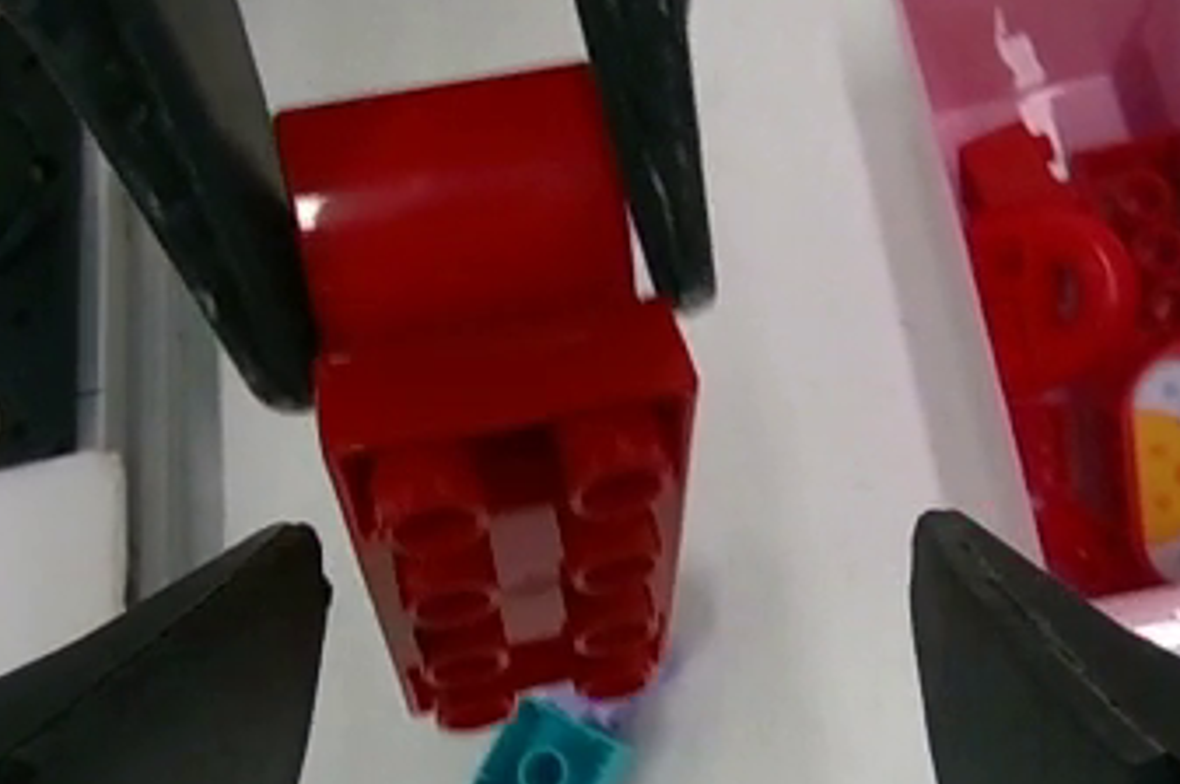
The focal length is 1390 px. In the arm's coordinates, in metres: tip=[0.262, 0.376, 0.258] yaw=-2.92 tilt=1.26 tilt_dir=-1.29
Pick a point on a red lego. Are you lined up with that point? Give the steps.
Red lego: at (505, 397)
Where the gripper would land if lowered vertically: (616, 549)
Error right in the image ≈ -0.001 m
Error up in the image ≈ 0.003 m
Image right, in the arm's axes = (cos(yaw), sin(yaw)) = (cos(-2.92), sin(-2.92)) = (-0.976, -0.220)
Image up, in the arm's axes = (-sin(yaw), cos(yaw)) = (0.220, -0.976)
Move = error right · image right + error up · image up = -0.001 · (-0.976, -0.220) + 0.003 · (0.220, -0.976) = (0.002, -0.003) m
New position = tip + move = (0.262, 0.376) + (0.002, -0.003) = (0.264, 0.373) m
Length of the move = √(0.002² + (-0.003)²) = 0.004 m
Lined up (within 0.02 m)? 0.004 < 0.02, so yes
